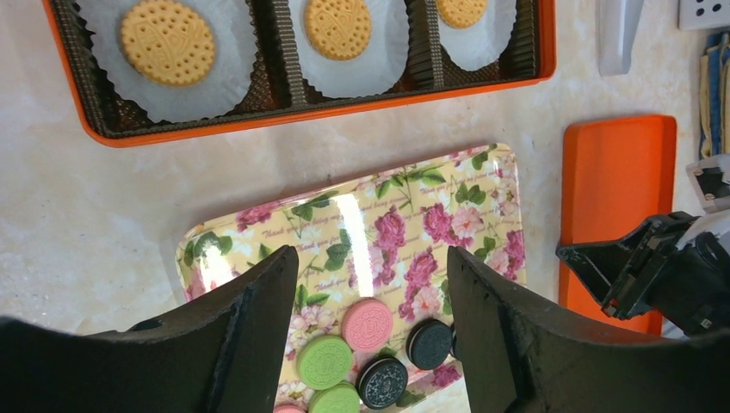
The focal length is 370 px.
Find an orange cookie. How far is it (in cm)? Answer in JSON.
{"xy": [165, 32], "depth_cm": 21.1}
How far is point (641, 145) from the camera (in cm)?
46.8
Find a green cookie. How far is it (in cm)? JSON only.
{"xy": [325, 356], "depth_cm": 29.2}
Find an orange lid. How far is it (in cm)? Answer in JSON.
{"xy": [619, 151], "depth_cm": 44.9}
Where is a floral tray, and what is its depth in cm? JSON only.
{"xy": [371, 228], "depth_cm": 30.3}
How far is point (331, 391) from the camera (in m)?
0.300
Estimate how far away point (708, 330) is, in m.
0.277
